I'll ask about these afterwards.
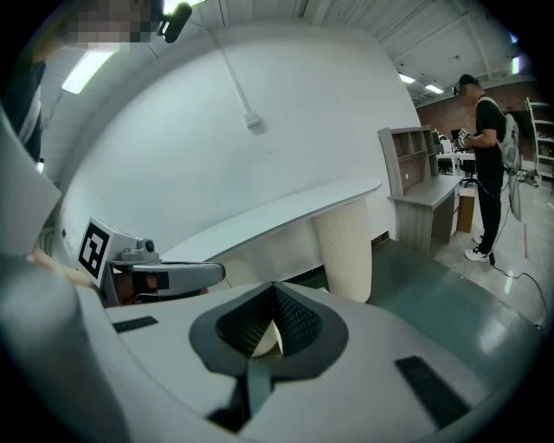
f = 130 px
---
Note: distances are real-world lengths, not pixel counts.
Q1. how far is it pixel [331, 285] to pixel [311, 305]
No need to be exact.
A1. Approximately 82 cm.

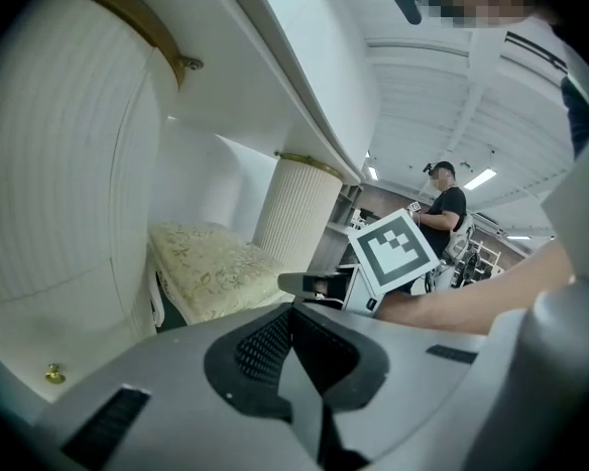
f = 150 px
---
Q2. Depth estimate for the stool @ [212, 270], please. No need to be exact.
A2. Approximately 26 cm.

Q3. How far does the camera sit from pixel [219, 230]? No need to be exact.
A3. Approximately 40 cm.

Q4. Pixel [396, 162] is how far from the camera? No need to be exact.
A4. Approximately 332 cm.

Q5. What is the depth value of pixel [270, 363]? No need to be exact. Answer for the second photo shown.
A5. Approximately 8 cm.

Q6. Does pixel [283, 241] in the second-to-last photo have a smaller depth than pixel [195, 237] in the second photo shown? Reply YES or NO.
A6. NO.

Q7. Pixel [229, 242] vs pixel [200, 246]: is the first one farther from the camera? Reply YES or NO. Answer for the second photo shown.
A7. YES.

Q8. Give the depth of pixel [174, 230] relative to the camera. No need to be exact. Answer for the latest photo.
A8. Approximately 31 cm.

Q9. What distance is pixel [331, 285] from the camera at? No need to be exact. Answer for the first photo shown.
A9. Approximately 73 cm.

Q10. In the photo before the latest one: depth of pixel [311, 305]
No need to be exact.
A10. Approximately 7 cm.

